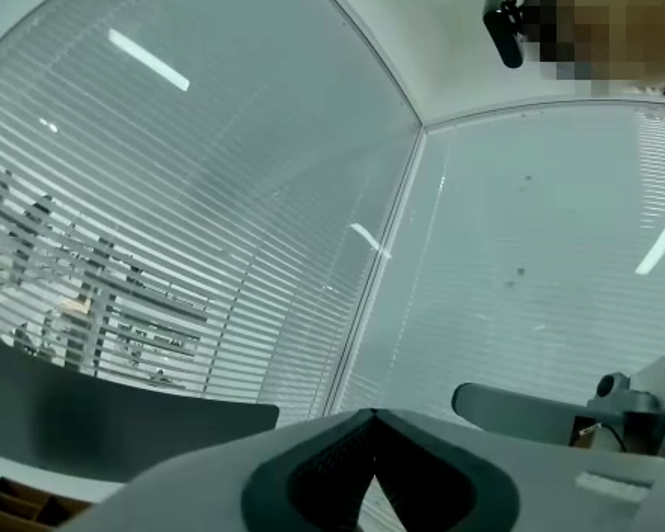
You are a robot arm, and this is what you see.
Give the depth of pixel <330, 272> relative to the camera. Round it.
Pixel <330, 272> sits 27 in from the camera.
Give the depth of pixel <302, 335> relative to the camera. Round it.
Pixel <302, 335> sits 25 in from the camera.
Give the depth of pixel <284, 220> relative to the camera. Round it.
Pixel <284, 220> sits 23 in from the camera.
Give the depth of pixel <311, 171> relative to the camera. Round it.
Pixel <311, 171> sits 25 in from the camera.
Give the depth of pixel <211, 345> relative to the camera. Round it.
Pixel <211, 345> sits 18 in from the camera.
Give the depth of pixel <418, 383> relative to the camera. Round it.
Pixel <418, 383> sits 21 in from the camera.
